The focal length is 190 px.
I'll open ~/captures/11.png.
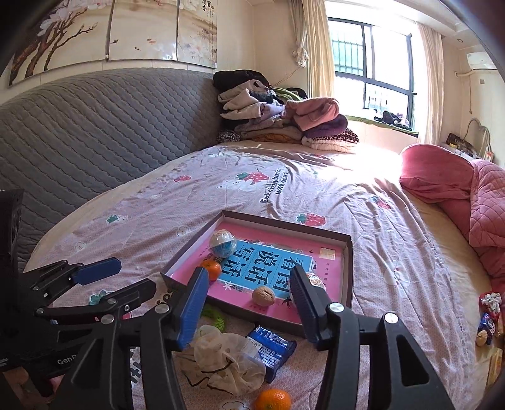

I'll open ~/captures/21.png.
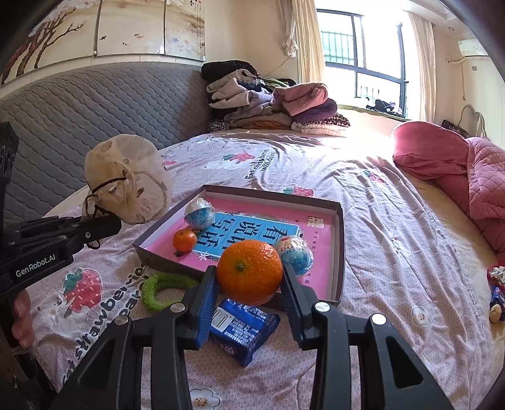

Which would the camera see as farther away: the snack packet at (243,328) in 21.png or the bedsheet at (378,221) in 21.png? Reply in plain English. Depth comparison of the snack packet at (243,328) in 21.png and the bedsheet at (378,221) in 21.png: the farther is the bedsheet.
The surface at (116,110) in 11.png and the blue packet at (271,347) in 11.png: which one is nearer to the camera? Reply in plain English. In the comparison between the surface at (116,110) in 11.png and the blue packet at (271,347) in 11.png, the closer to the camera is the blue packet at (271,347) in 11.png.
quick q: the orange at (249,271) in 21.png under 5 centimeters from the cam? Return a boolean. false
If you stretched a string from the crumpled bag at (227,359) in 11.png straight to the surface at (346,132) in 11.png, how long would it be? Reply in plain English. As the crow flies, the crumpled bag at (227,359) in 11.png to the surface at (346,132) in 11.png is 133.4 centimeters.
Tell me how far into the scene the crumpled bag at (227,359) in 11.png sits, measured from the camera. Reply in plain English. The crumpled bag at (227,359) in 11.png has a depth from the camera of 15.9 centimeters.
